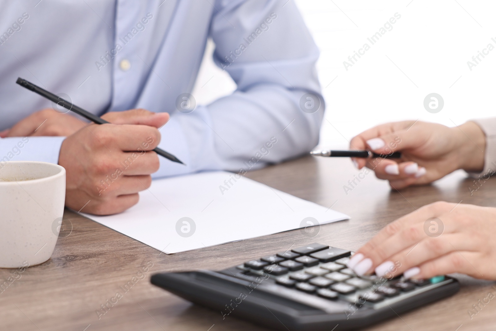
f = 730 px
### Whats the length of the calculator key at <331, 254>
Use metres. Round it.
0.03 m, roughly.

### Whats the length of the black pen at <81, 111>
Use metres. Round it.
0.17 m, roughly.

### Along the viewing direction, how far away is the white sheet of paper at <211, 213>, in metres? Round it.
Somewhere near 0.67 m.

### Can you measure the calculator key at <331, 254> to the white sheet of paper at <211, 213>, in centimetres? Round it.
I'd say 17 cm.

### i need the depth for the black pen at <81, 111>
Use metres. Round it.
0.68 m.

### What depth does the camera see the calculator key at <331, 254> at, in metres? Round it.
Estimated at 0.53 m.

